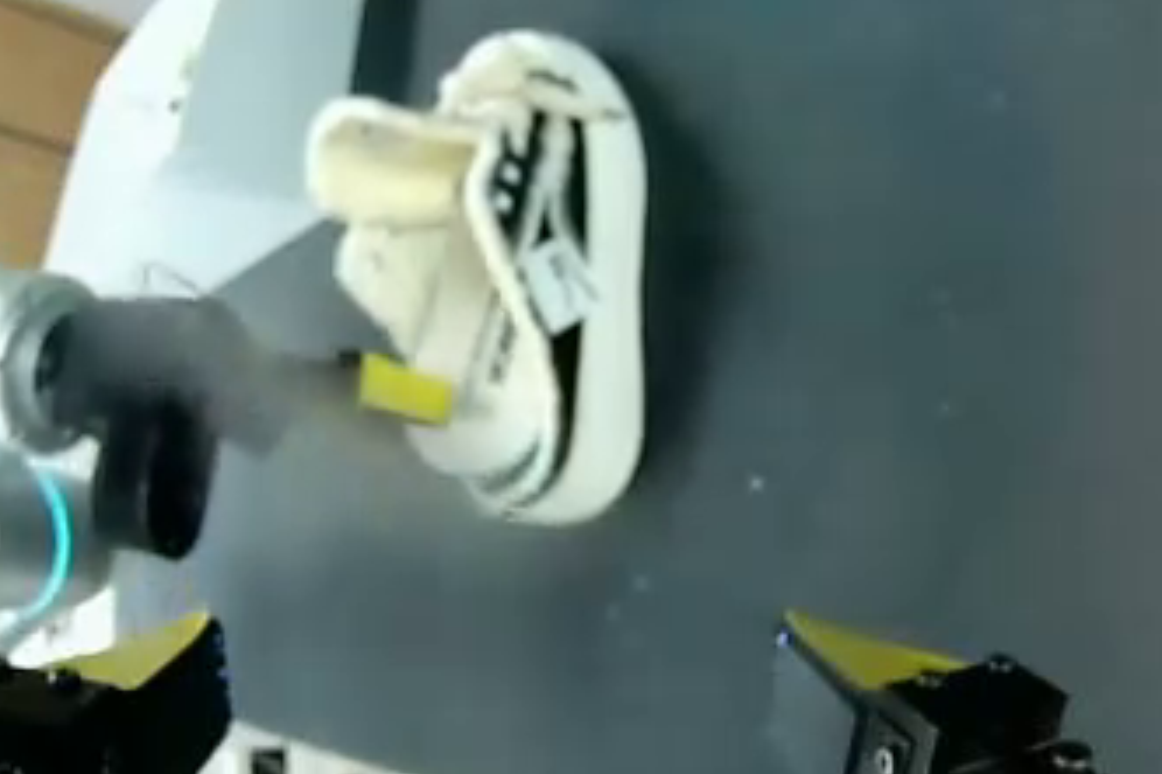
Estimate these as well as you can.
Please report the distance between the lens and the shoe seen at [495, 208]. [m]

It's 0.289 meters away.

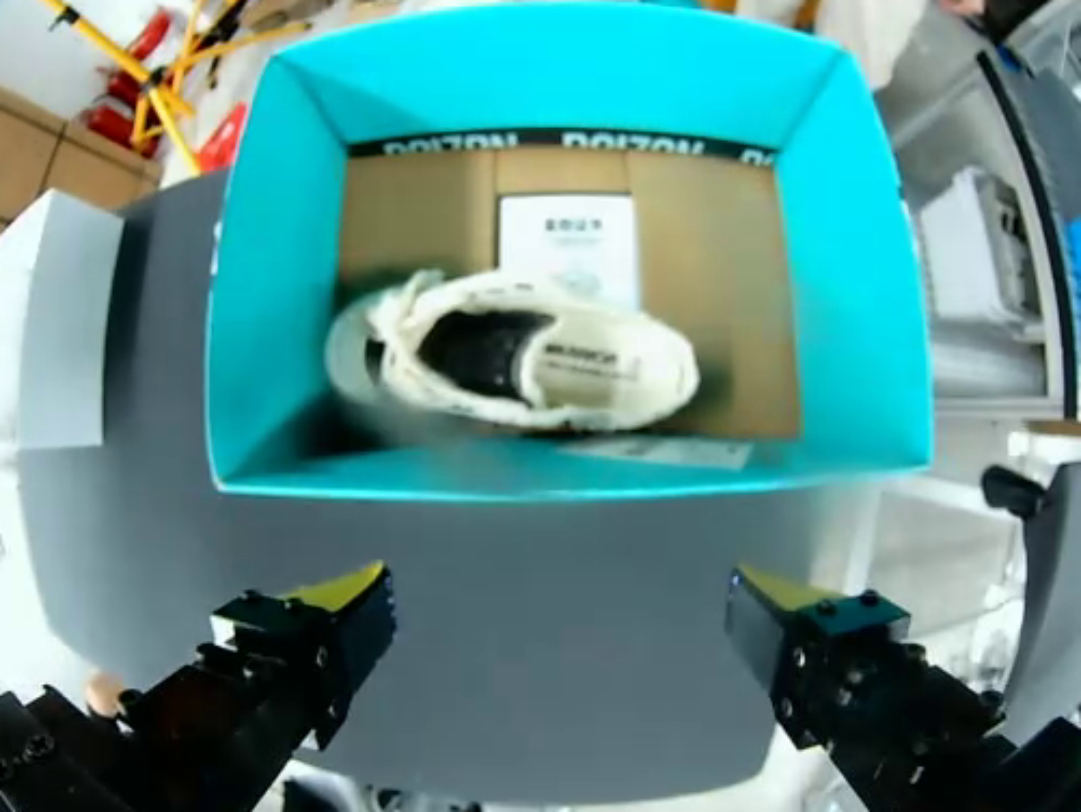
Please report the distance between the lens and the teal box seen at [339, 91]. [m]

It's 0.247 meters away.

